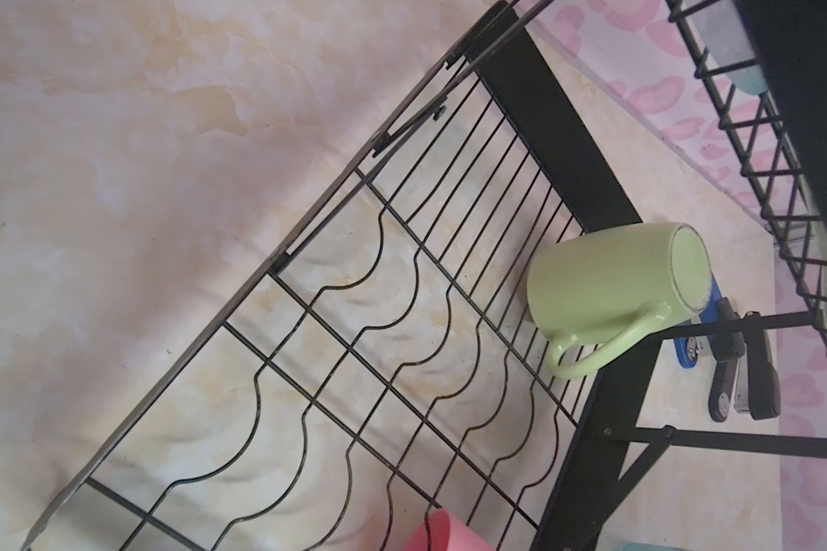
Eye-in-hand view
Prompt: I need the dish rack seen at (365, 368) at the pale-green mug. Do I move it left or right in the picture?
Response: right

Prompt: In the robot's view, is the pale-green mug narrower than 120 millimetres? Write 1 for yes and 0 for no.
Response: 1

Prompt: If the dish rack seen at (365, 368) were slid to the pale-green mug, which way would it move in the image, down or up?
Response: up

